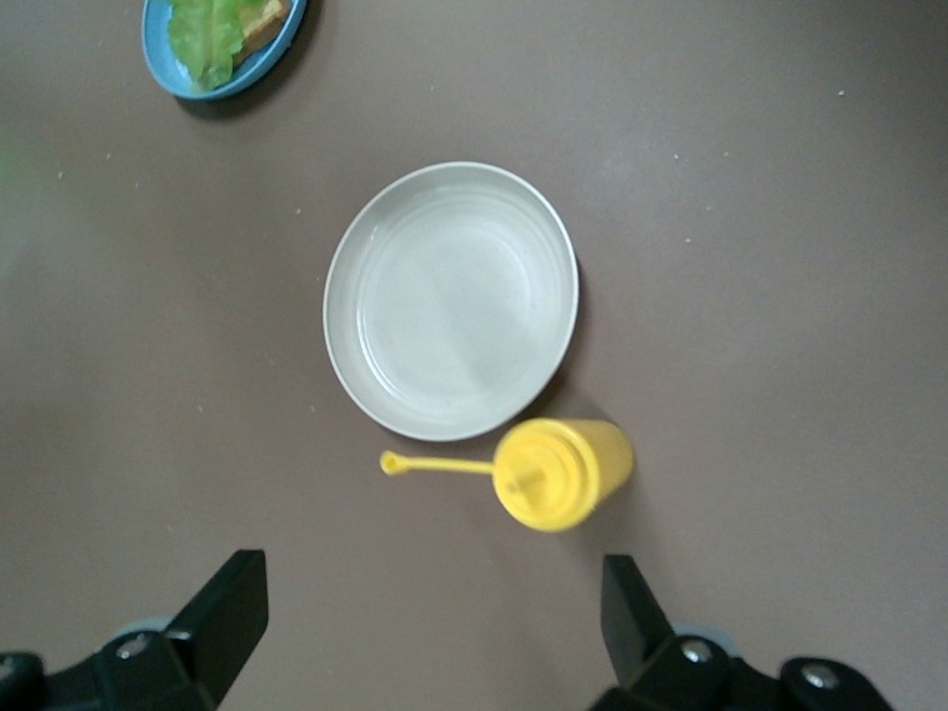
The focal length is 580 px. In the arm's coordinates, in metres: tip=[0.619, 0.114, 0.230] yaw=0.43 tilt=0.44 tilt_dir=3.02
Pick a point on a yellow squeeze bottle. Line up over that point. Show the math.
Yellow squeeze bottle: pixel (554, 470)
Spot straight below the gripper: (520, 521)
Offset right in the image ≈ 0.015 m
Offset up in the image ≈ 0.021 m
Image right, in the arm's axes = (cos(yaw), sin(yaw)) = (cos(0.43), sin(0.43)) = (0.909, 0.417)
Image up, in the arm's axes = (-sin(yaw), cos(yaw)) = (-0.417, 0.909)
Move = offset right × image right + offset up × image up = 0.015 × (0.909, 0.417) + 0.021 × (-0.417, 0.909) = (0.005, 0.025) m
New position = tip + move = (0.619, 0.114) + (0.005, 0.025) = (0.624, 0.139) m
Distance to move = √(0.005² + 0.025²) = 0.025 m
Lined up already (within 0.02 m)? 0.025 ≥ 0.02, so no
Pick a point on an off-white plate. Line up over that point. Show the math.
Off-white plate: pixel (452, 299)
Spot straight below the gripper: (520, 521)
Offset right in the image ≈ -0.095 m
Offset up in the image ≈ 0.129 m
Image right, in the arm's axes = (cos(yaw), sin(yaw)) = (cos(0.43), sin(0.43)) = (0.909, 0.417)
Image up, in the arm's axes = (-sin(yaw), cos(yaw)) = (-0.417, 0.909)
Move = offset right × image right + offset up × image up = -0.095 × (0.909, 0.417) + 0.129 × (-0.417, 0.909) = (-0.140, 0.078) m
New position = tip + move = (0.619, 0.114) + (-0.140, 0.078) = (0.479, 0.192) m
Distance to move = √((-0.140)² + 0.078²) = 0.160 m
Lined up already (within 0.02 m)? 0.160 ≥ 0.02, so no
